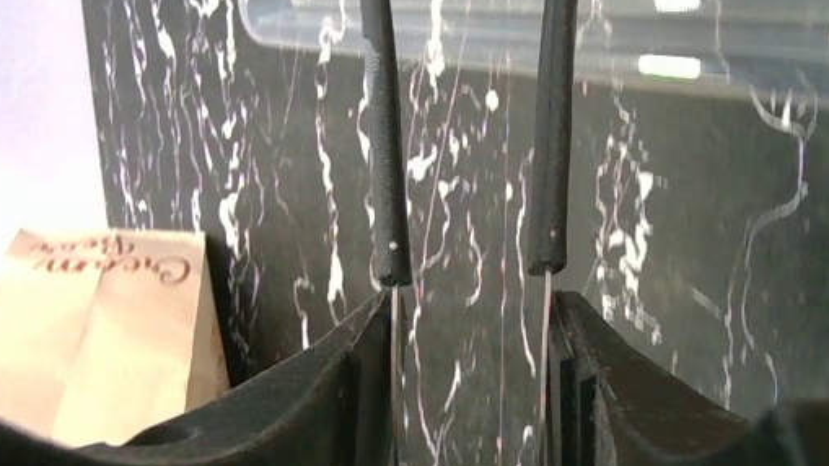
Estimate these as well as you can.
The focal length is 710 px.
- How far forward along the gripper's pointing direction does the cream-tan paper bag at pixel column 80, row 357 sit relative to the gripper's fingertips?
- About 0.102 meters
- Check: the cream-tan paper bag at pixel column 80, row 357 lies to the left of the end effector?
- Yep
